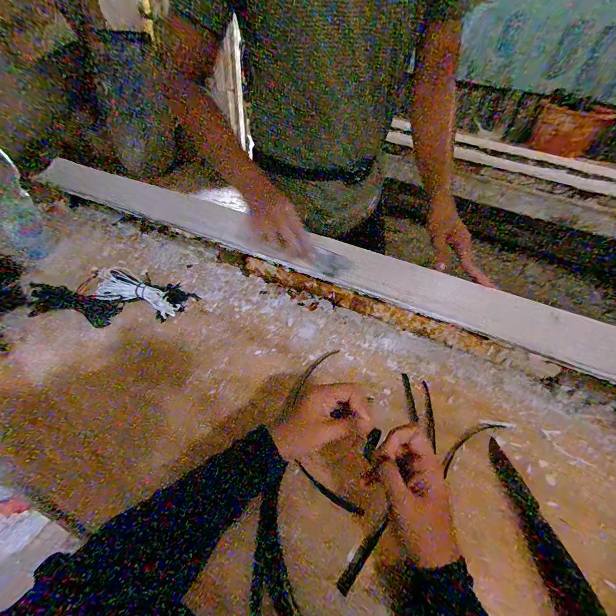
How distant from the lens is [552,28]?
49.5cm

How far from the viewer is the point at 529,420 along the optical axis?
476 mm

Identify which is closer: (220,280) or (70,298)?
(70,298)

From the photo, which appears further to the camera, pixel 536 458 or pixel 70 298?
pixel 70 298

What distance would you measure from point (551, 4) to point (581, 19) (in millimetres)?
50

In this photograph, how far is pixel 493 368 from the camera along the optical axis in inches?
20.57

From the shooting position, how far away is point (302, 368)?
1.651ft

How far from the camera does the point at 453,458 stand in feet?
1.385

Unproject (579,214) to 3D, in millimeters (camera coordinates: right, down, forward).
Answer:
(409, -140, 501)

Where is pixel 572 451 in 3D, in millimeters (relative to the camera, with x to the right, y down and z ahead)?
(359, 195, 450)

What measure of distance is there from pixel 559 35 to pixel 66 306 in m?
0.850

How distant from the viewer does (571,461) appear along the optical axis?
0.440 m

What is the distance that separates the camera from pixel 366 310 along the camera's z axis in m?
0.592

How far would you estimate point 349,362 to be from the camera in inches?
20.60

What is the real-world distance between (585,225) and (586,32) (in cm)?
26.8

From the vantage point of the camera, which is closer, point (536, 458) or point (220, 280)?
point (536, 458)

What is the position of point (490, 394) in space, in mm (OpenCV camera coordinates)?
(272, 130, 497)

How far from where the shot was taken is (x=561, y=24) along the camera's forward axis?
0.488m

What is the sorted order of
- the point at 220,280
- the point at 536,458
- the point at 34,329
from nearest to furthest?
the point at 536,458, the point at 34,329, the point at 220,280

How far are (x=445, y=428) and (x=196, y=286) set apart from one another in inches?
18.35

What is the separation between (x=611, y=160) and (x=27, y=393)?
82.4cm

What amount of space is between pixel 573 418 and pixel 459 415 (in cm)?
18.1

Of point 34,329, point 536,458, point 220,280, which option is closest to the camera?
point 536,458
